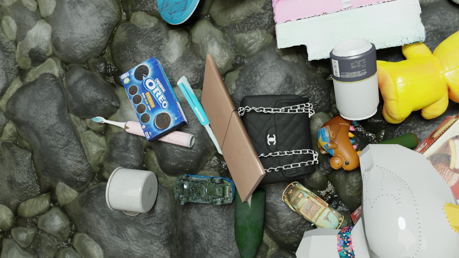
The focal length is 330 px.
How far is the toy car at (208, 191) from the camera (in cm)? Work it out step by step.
Endpoints: (173, 189), (235, 190)
True span ~ 11.6 cm
Span in the image = sqrt((235 - 173)**2 + (190 - 189)**2) = 62 px
Distance = focal length * true span / span in the image = 330 * 11.6 / 62 = 61.7 cm
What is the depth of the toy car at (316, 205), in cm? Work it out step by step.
Endpoints: (285, 187), (339, 228)
True span ~ 11.6 cm
Span in the image = sqrt((339 - 285)**2 + (228 - 187)**2) = 68 px
Distance = focal length * true span / span in the image = 330 * 11.6 / 68 = 56.3 cm
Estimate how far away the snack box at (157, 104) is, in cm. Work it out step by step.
Endpoints: (137, 65), (169, 133)
True span ~ 14.5 cm
Span in the image = sqrt((169 - 137)**2 + (133 - 65)**2) = 75 px
Distance = focal length * true span / span in the image = 330 * 14.5 / 75 = 63.8 cm
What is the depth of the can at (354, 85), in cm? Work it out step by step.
Endpoints: (351, 39), (358, 120)
True span ~ 12.6 cm
Span in the image = sqrt((358 - 351)**2 + (120 - 39)**2) = 81 px
Distance = focal length * true span / span in the image = 330 * 12.6 / 81 = 51.3 cm
